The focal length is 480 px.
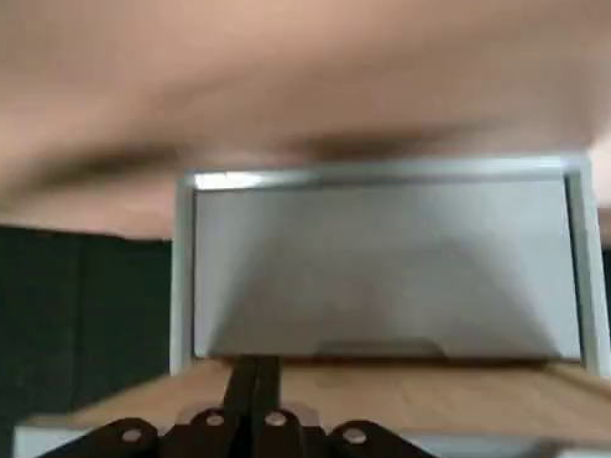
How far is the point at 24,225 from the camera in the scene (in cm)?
72.9

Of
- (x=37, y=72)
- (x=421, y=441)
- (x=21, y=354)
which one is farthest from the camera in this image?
(x=21, y=354)

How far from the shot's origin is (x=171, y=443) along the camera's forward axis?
100 mm

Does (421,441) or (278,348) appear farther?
(278,348)

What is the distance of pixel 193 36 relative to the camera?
0.20 metres

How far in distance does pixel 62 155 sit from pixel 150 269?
0.61 m

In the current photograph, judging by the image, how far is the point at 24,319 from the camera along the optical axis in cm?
79.6

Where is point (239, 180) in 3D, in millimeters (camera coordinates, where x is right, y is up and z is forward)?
(-58, 43, 418)

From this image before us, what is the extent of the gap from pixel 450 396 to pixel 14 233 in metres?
0.77

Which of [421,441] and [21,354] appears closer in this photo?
[421,441]

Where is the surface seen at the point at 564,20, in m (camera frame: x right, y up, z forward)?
(0.104, 0.084, 0.195)

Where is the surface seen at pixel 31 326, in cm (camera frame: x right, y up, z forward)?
(-47.2, -16.7, 80.4)

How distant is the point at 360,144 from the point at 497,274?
0.524 ft

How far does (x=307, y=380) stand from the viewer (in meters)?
0.33

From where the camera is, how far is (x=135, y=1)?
173mm

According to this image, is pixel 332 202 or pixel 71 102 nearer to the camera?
pixel 71 102

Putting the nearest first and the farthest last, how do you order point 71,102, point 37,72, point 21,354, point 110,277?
1. point 37,72
2. point 71,102
3. point 21,354
4. point 110,277

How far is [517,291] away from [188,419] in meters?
0.35

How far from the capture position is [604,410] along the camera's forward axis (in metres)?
0.24

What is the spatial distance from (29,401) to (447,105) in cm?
84.2

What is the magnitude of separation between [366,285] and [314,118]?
163mm

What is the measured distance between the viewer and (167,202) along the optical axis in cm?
56.0

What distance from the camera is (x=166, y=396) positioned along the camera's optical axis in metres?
0.26
